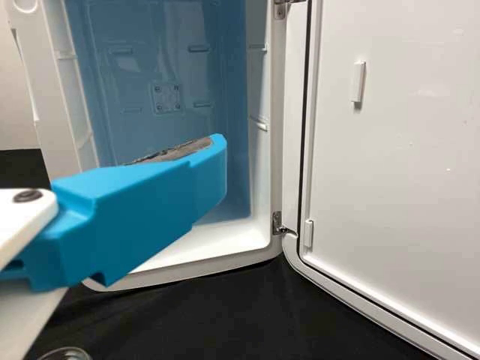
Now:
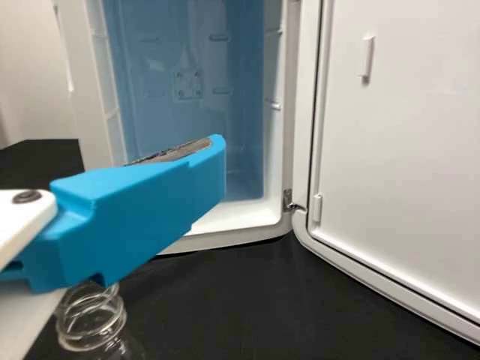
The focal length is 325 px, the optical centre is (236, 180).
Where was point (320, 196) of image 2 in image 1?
[311, 221]
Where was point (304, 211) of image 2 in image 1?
[295, 236]
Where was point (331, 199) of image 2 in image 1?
[322, 223]
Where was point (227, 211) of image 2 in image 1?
[213, 234]
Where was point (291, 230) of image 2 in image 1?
[281, 253]
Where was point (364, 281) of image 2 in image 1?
[359, 310]
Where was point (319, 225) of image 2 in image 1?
[310, 250]
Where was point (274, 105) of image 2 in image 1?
[260, 124]
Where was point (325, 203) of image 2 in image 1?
[317, 228]
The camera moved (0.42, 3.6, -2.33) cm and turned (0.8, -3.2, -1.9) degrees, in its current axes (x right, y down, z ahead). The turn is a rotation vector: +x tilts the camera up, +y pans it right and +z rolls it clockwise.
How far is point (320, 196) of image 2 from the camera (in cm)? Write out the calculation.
Same point in image 1: (311, 221)
Lens distortion: small
Without the rotation = (311, 221) rotated by (-0.8, 3.2, 1.9) degrees = (329, 229)
Shift in y = 229 - 196 = 33 px
Pixels from centre = 229 - 180 = 49 px
Depth = (focal length * move down - pixels from centre * move ahead) / shift = (325 * 3.6 - 49 * (-2.33)) / 33 = (1170 - (-114.17)) / 33 = 1284.17 / 33 = 38.9 cm
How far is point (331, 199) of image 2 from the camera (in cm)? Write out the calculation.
Same point in image 1: (322, 223)
Lens distortion: small
Without the rotation = (322, 223) rotated by (-0.8, 3.2, 1.9) degrees = (340, 232)
Shift in y = 232 - 199 = 33 px
Pixels from centre = 232 - 180 = 52 px
Depth = (focal length * move down - pixels from centre * move ahead) / shift = (325 * 3.6 - 52 * (-2.33)) / 33 = (1170 - (-121.16)) / 33 = 1291.16 / 33 = 39.1 cm
